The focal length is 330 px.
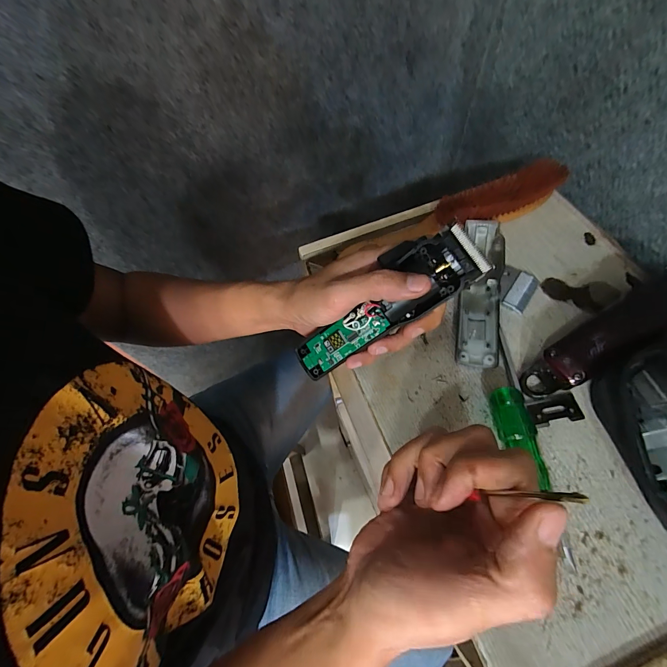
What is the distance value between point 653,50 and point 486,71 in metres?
0.21

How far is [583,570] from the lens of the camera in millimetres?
218

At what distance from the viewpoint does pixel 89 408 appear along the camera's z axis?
0.23 metres

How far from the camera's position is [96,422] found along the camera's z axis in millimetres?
235

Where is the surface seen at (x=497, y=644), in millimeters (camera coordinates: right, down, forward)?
(102, 194, 206)

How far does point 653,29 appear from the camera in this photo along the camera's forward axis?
28.2cm

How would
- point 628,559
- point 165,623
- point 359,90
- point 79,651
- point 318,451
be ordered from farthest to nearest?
1. point 318,451
2. point 359,90
3. point 165,623
4. point 628,559
5. point 79,651

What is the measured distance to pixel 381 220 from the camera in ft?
1.20

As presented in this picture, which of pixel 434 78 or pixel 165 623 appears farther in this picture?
pixel 434 78

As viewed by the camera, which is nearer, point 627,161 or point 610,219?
point 627,161

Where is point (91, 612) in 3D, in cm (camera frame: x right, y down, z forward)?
(-14.2, 16.3, 19.3)

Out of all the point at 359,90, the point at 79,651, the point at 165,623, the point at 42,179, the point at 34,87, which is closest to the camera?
the point at 79,651

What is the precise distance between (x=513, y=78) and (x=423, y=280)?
39.2 cm

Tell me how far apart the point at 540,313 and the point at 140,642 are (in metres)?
0.41

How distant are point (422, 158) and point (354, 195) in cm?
14.3

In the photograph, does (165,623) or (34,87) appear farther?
(34,87)

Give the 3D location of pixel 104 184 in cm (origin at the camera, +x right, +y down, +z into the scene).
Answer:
(-29.8, -19.3, 43.0)

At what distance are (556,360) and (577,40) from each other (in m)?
0.34

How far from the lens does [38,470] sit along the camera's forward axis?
0.19 meters

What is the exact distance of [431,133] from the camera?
1.862 feet

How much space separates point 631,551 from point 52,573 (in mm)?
355

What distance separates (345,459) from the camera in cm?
107.3

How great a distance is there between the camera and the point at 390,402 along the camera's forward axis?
0.931ft
